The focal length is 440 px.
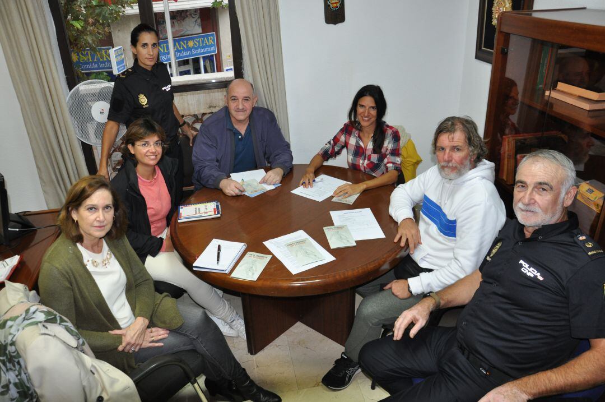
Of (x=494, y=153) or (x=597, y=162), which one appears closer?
(x=597, y=162)

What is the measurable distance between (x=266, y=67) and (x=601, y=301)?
120 inches

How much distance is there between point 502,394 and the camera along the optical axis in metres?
1.50

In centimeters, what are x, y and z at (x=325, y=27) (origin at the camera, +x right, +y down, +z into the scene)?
(20, -151, 383)

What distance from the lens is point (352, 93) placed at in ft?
13.5

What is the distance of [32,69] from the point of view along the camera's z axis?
345 cm

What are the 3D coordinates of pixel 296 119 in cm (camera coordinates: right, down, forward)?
(-6, -77, 416)

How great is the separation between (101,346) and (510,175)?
226cm

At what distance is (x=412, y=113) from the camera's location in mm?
4238

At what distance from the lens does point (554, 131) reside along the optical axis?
85.9 inches

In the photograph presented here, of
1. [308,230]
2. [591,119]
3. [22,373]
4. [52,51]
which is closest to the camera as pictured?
[22,373]

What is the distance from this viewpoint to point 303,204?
2.59m

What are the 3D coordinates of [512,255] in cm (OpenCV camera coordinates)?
(83, 22, 173)

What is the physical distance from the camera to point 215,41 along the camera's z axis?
4.51 m

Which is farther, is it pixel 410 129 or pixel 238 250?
pixel 410 129

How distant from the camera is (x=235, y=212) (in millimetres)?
2518

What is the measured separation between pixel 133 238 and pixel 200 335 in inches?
26.4

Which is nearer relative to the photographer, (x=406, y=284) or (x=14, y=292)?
(x=14, y=292)

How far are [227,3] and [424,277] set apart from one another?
3283 millimetres

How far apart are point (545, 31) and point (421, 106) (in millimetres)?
2260

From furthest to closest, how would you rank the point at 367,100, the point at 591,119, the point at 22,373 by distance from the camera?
the point at 367,100 → the point at 591,119 → the point at 22,373

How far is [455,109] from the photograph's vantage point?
4.23 m

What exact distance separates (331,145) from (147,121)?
1.26 metres
